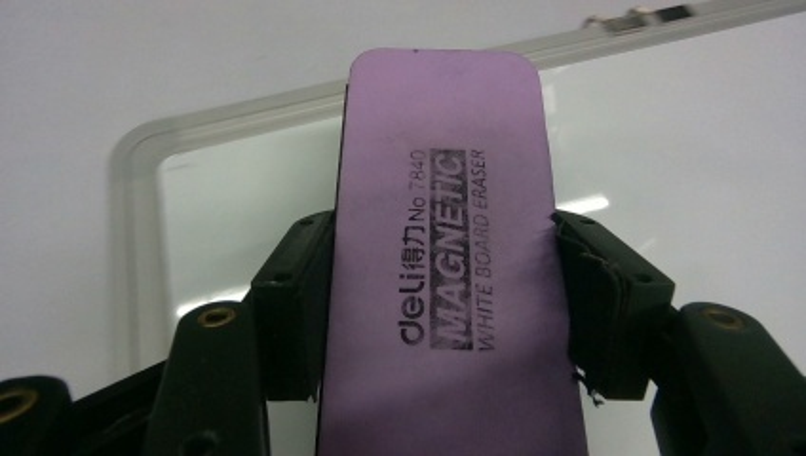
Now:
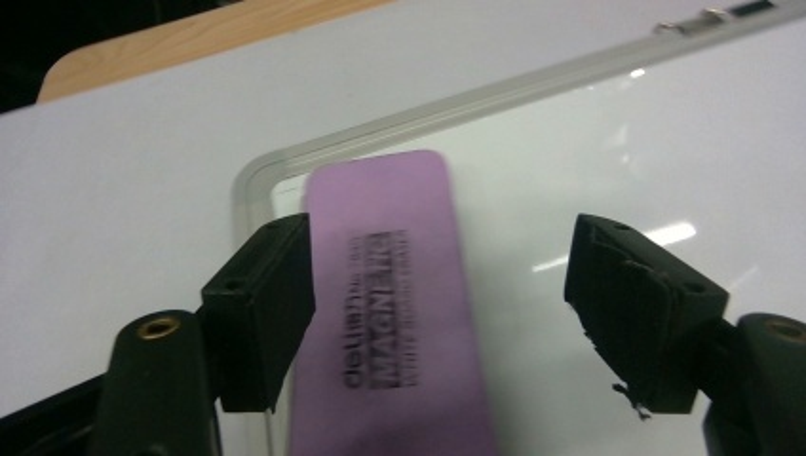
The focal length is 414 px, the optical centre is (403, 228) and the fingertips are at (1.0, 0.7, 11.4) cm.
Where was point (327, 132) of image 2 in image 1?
[231, 99]
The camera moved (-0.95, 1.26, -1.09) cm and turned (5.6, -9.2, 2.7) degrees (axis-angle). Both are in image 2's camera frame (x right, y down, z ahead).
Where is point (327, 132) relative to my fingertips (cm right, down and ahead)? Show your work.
In image 1: (231, 99)
Lens distortion: small
Corrected for the turn = (231, 99) rotated by (-5.6, 9.2, -2.7) degrees = (303, 154)
Parallax in x = 303 - 327 = -24 px
Pixels from centre = 303 - 403 = -100 px
Depth = (focal length × move right - pixels from centre × move ahead) / parallax = (414 × (-0.95) - (-100) × (-1.09)) / (-24) = (-393.3 - 109) / (-24) = -502.3 / (-24) = 20.9 cm
Right of the camera = (x - centre x) × depth / focal length = (327 - 403) × 20.9 / 414 = -3.8 cm
Down from the camera = (y - centre y) × depth / focal length = (132 - 228) × 20.9 / 414 = -4.8 cm
Offset = (right, down, depth) - fingertips = (-3.8, -4.8, 20.9) - (1.0, 0.7, 11.4) = (-4.8, -5.5, 9.5) cm
Is that point where the fingertips would close? no
